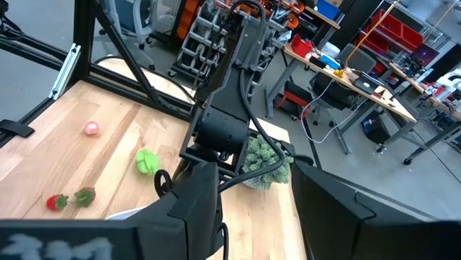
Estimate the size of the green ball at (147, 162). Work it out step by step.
Real span: about 4.8 cm
Edges: (137, 162), (158, 162)
Span in pixels = 158 - 137 = 21 px
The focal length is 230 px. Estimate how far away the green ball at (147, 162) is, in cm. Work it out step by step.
Distance from the camera = focal length * real span / span in pixels = 230 * 4.8 / 21 = 52.6 cm
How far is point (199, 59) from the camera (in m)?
2.31
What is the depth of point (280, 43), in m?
2.12
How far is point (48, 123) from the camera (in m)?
0.53
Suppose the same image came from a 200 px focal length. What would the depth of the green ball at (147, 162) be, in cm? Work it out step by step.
Distance from the camera = focal length * real span / span in pixels = 200 * 4.8 / 21 = 45.7 cm
